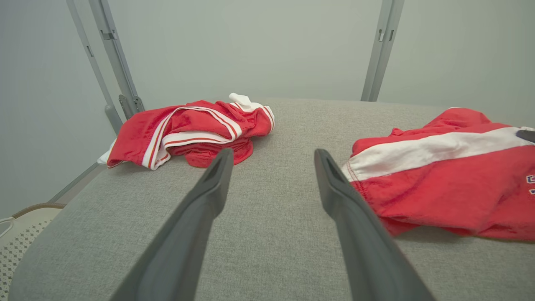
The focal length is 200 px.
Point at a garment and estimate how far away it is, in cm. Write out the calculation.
Pixel: (192, 130)
Opposite edges: (179, 105), (191, 165)
Size in pixels = √((191 − 179)² + (165 − 105)²) = 61 px
Real size ≈ 9.5 cm
Depth = focal length × real size ÷ size in pixels = 200 × 9.5 ÷ 61 = 31.1 cm
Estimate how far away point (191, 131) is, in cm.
29.0
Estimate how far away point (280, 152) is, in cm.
30.8
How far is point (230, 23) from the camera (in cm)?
71.6
